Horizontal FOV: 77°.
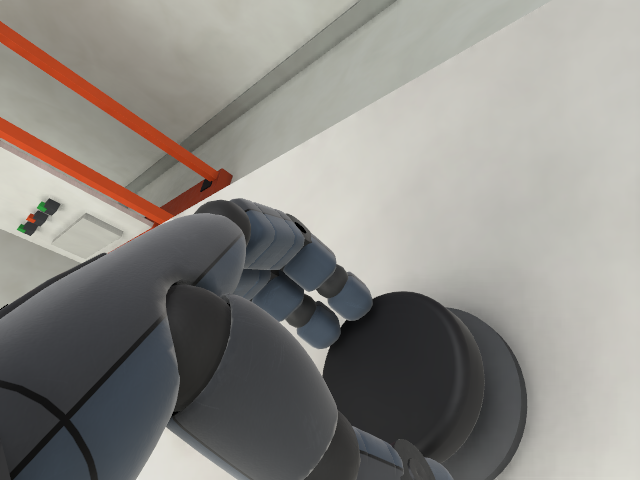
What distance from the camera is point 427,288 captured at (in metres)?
0.204

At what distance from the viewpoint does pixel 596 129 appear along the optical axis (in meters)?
0.182

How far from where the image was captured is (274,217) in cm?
13.8

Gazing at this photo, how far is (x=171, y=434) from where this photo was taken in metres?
0.298

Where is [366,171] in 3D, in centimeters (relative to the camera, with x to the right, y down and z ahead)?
(3.4, -4.9, 28.8)

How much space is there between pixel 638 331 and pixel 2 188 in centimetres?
269.9

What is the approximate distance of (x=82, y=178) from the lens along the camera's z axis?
1976mm

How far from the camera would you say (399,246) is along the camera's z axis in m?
0.231

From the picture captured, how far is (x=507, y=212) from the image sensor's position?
0.193 meters

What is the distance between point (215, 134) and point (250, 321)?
3.503 meters

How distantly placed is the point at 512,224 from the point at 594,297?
49mm

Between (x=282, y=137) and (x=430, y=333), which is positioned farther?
(x=282, y=137)

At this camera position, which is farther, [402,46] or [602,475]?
[402,46]

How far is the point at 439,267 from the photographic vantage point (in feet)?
0.673

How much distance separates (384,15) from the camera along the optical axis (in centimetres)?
222.2

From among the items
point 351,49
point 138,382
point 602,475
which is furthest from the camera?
point 351,49

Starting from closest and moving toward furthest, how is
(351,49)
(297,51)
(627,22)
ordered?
1. (627,22)
2. (351,49)
3. (297,51)

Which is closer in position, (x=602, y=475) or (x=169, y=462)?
(x=602, y=475)

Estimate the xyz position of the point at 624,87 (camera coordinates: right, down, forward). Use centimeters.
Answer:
(13.9, -7.0, 18.3)

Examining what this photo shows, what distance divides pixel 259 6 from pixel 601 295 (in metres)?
2.676

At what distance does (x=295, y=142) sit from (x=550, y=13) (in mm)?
2049

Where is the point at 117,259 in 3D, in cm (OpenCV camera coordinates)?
(-3.7, 0.4, 7.3)

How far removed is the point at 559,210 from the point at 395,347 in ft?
0.317
